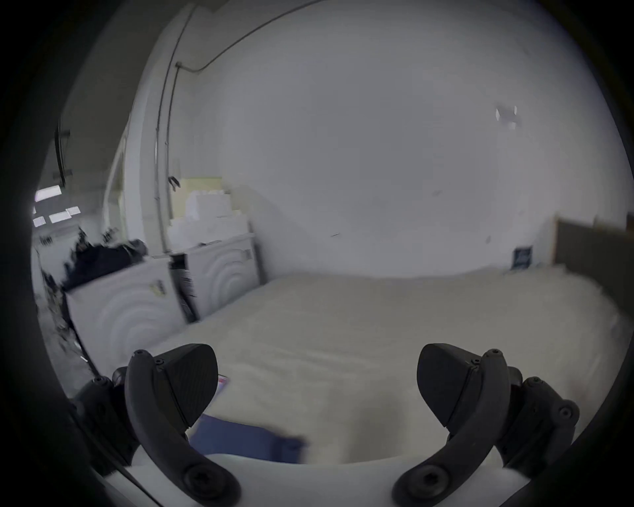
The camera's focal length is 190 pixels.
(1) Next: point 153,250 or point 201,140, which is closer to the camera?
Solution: Point 153,250.
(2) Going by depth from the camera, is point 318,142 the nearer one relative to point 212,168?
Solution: Yes.
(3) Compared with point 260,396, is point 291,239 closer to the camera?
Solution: No.
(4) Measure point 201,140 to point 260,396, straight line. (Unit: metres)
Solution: Around 2.17 m.
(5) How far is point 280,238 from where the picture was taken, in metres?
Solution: Around 1.36 m.
